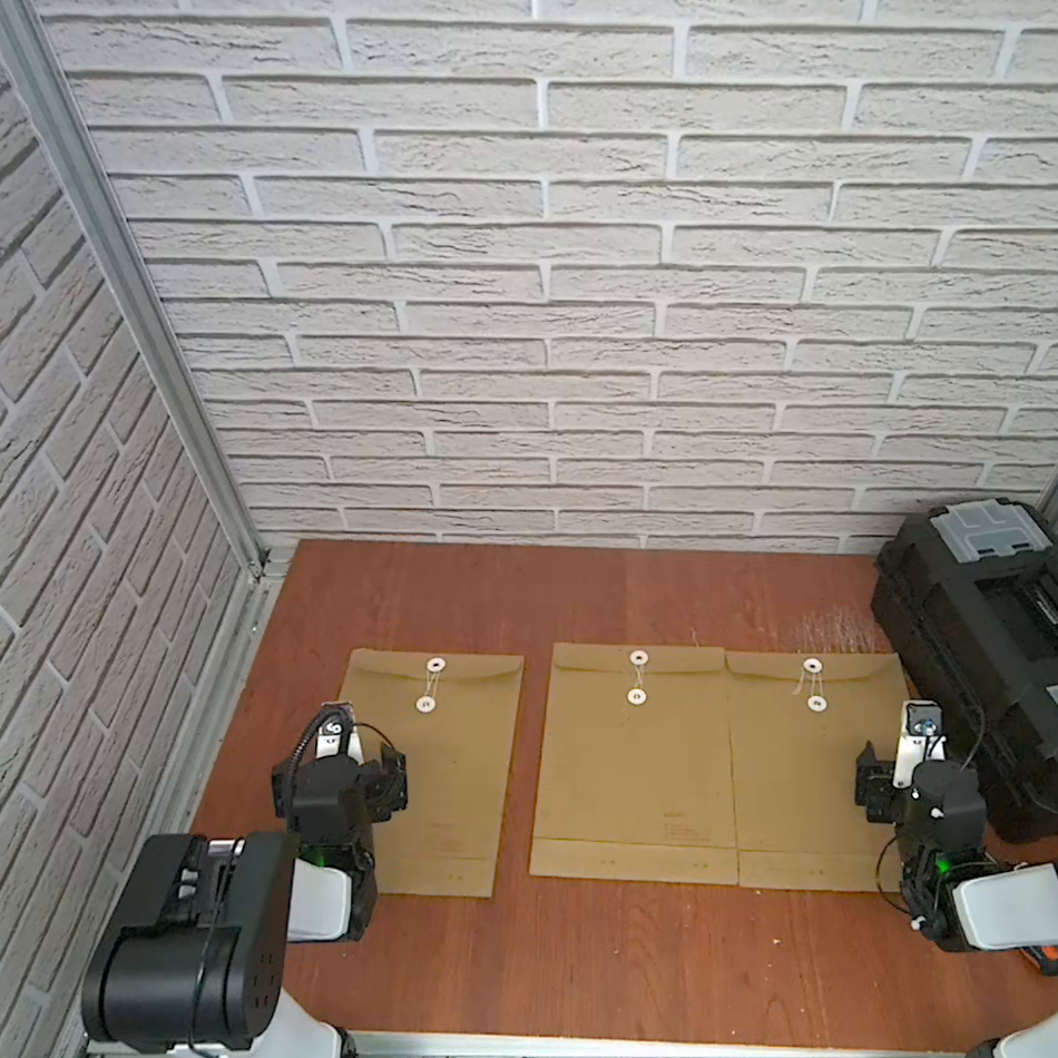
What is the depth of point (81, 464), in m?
0.85
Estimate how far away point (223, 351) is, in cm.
101.2
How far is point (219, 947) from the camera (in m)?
0.47
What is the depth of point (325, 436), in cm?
111.3
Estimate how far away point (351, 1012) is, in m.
0.83
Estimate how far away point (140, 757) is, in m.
0.99
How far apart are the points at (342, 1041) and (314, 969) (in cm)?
19.9
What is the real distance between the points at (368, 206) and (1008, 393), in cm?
82.1
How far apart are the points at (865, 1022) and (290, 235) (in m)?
1.05
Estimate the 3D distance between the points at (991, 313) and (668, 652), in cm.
57.6
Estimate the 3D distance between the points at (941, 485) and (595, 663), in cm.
57.0
